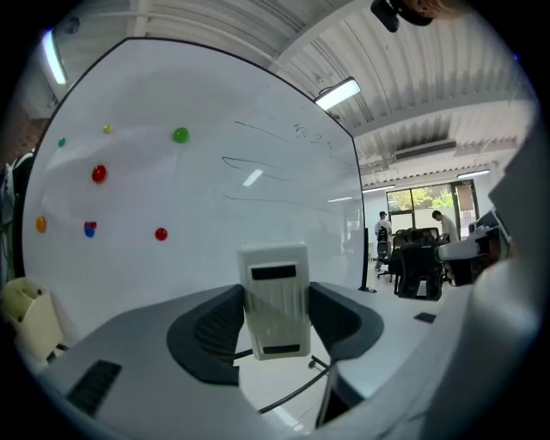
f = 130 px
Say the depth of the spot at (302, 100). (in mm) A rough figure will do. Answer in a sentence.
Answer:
The distance from the camera to the spot at (302, 100) is 508 millimeters.
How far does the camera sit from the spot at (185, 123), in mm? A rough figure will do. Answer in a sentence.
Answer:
From the lens, the spot at (185, 123) is about 247 millimeters away.
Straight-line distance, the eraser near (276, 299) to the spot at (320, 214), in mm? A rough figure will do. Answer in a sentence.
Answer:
Going straight from the eraser near (276, 299) to the spot at (320, 214) covers 430 millimeters.
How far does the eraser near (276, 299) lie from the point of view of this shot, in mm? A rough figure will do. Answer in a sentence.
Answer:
The camera is separated from the eraser near (276, 299) by 92 millimeters.
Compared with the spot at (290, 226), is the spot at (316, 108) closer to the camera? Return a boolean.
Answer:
False
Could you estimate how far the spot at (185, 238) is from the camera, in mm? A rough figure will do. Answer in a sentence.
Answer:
The z-distance from the camera to the spot at (185, 238) is 241 millimeters.
